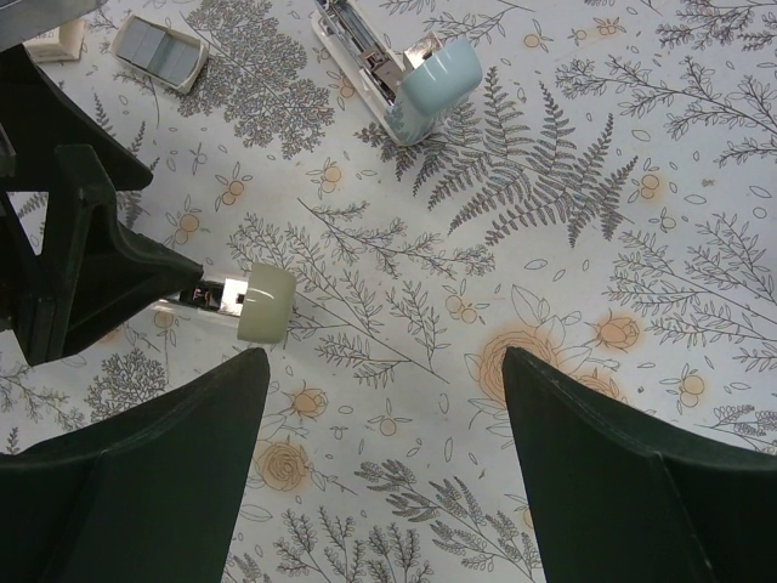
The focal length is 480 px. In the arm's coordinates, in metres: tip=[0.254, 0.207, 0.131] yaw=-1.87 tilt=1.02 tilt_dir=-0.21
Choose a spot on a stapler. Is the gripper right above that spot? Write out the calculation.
Stapler: at (408, 91)
Where the gripper would land: (419, 361)
Offset right in the image ≈ 0.008 m (measured in the arm's xy plane; from this camera angle, the point appears left of the landing spot)
Offset up in the image ≈ 0.094 m
Image right, in the arm's axes = (cos(yaw), sin(yaw)) = (cos(-1.87), sin(-1.87)) = (-0.295, -0.956)
Image up, in the arm's axes = (-sin(yaw), cos(yaw)) = (0.956, -0.295)
Move = offset right × image right + offset up × image up = 0.008 × (-0.295, -0.956) + 0.094 × (0.956, -0.295) = (0.088, -0.035) m
Goal = tip + move = (0.254, 0.207) + (0.088, -0.035) = (0.342, 0.172) m
Length of the move = √(0.088² + (-0.035)²) = 0.095 m
Lined up (within 0.02 m)? 0.095 ≥ 0.02, so no
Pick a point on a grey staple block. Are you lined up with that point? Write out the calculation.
Grey staple block: at (154, 35)
Where the gripper would land: (419, 361)
Offset right in the image ≈ -0.164 m
Offset up in the image ≈ 0.204 m
Image right, in the arm's axes = (cos(yaw), sin(yaw)) = (cos(-1.87), sin(-1.87)) = (-0.295, -0.956)
Image up, in the arm's axes = (-sin(yaw), cos(yaw)) = (0.956, -0.295)
Move = offset right × image right + offset up × image up = -0.164 × (-0.295, -0.956) + 0.204 × (0.956, -0.295) = (0.243, 0.097) m
Goal = tip + move = (0.254, 0.207) + (0.243, 0.097) = (0.497, 0.304) m
Length of the move = √(0.243² + 0.097²) = 0.262 m
Lined up (within 0.02 m)? 0.262 ≥ 0.02, so no
